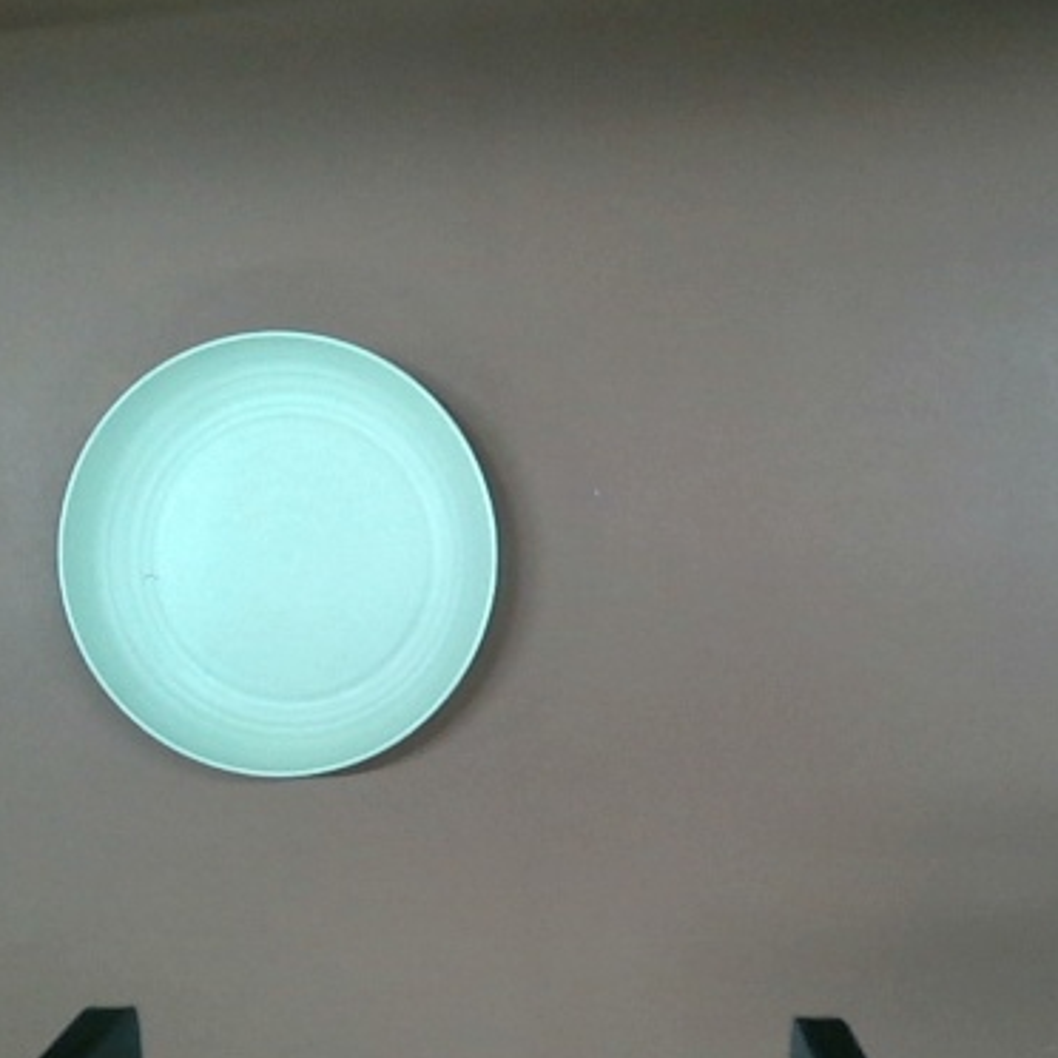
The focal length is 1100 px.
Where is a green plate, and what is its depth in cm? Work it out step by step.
Location: (280, 553)
Opposite edges: (122, 398), (436, 711)
Size in pixels = sqrt((436 - 122)^2 + (711 - 398)^2) = 443 px
Physical size: about 22.7 cm
Depth = focal length * physical size / size in pixels = 1100 * 22.7 / 443 = 56.4 cm
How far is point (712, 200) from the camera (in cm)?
56.6
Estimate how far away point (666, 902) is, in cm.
58.1
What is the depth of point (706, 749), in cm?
57.7
